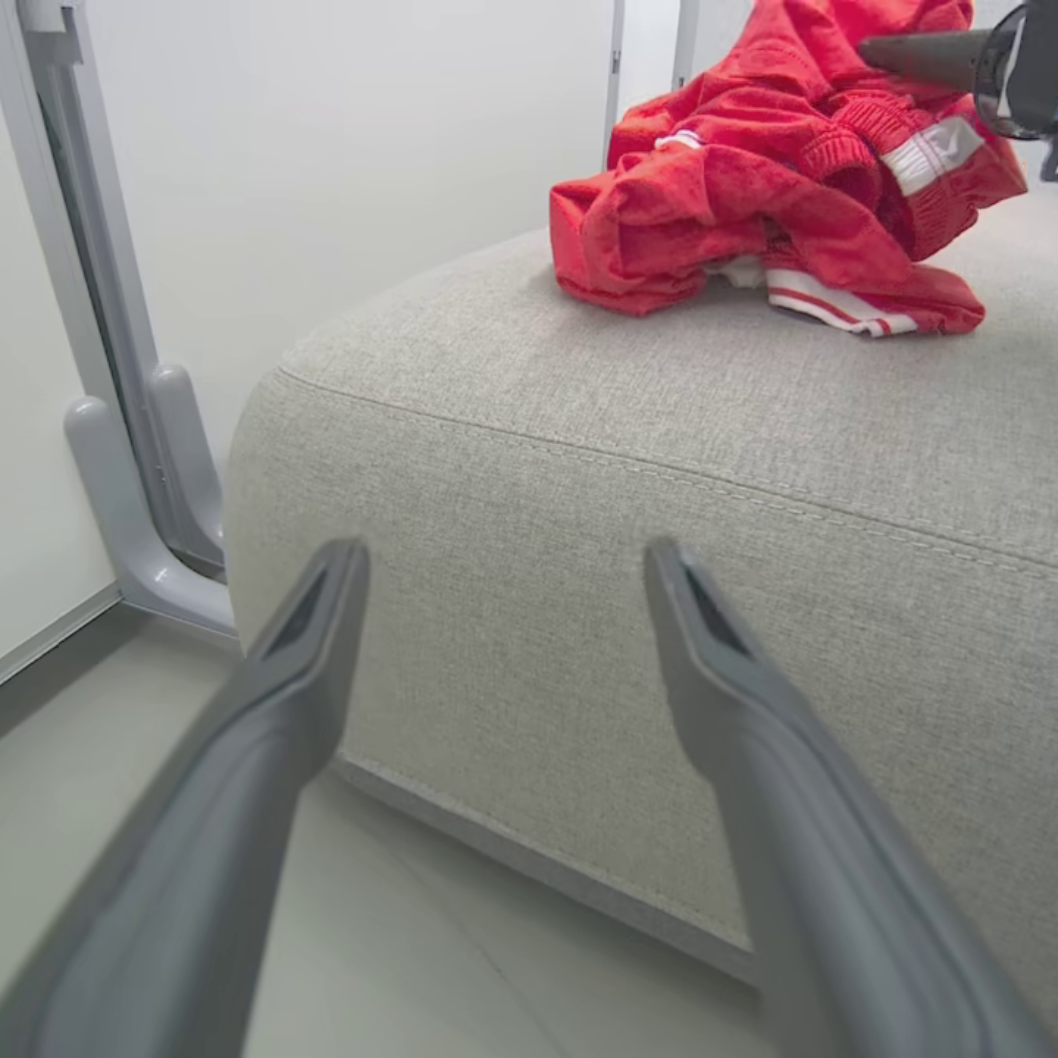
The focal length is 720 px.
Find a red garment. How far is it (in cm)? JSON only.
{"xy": [819, 166], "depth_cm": 30.6}
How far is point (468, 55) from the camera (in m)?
0.903
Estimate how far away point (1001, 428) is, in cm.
26.3
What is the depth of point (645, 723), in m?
0.296
